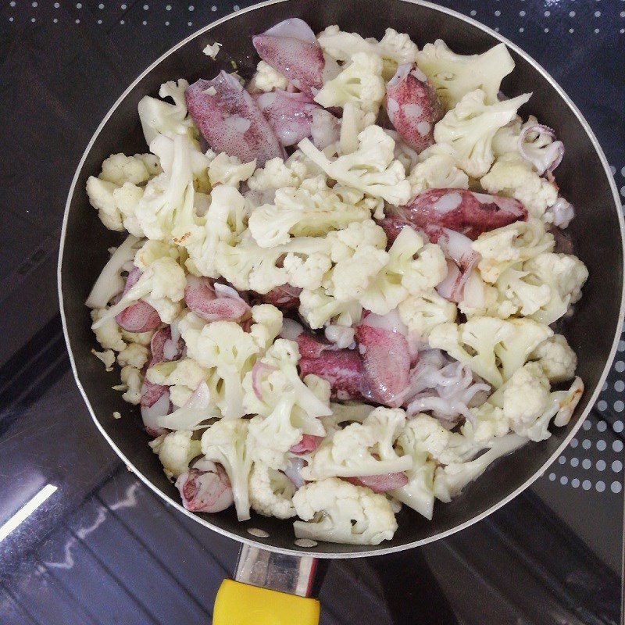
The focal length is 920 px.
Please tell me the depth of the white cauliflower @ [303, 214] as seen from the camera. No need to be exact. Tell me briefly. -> Approximately 430 mm.
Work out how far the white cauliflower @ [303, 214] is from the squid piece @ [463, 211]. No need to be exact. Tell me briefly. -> Around 77 mm, point to point.
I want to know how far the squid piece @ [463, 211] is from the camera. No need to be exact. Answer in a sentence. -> Its depth is about 440 mm.
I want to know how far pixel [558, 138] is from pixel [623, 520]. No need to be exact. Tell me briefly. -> About 207 mm.
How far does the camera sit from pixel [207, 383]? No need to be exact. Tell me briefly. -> 454 mm or so.
